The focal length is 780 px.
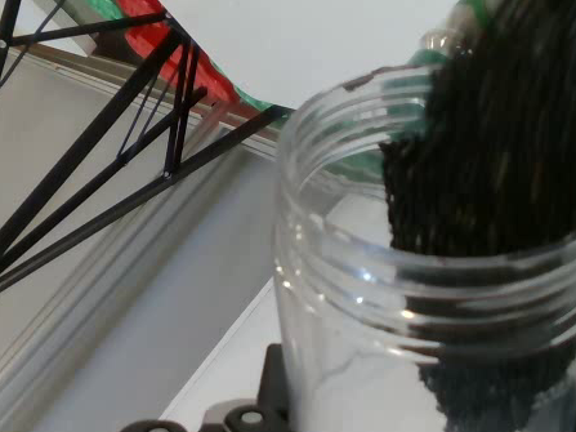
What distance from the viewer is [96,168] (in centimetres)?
153.3

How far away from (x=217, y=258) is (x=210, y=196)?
0.140m

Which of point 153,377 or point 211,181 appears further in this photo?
point 211,181

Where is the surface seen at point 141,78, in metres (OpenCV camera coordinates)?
(-0.183, -0.172, 0.975)

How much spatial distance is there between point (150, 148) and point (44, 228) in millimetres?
432

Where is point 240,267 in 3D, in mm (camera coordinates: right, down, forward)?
(-64, 70, 1046)

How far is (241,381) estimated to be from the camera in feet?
2.951

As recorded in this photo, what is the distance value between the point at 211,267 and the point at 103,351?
0.677 feet

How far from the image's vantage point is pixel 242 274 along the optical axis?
3.391 feet

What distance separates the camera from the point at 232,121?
117.2 centimetres

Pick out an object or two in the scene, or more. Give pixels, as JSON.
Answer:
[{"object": "clear plastic jar", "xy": [364, 363]}]

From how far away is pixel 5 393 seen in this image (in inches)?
42.82

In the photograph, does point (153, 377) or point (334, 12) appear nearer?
point (334, 12)

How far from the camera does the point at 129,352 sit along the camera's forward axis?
3.548ft

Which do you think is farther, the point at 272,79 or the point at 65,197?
the point at 65,197

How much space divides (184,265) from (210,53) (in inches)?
15.49

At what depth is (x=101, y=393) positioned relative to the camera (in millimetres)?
1059

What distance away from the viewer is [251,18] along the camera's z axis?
0.664 metres
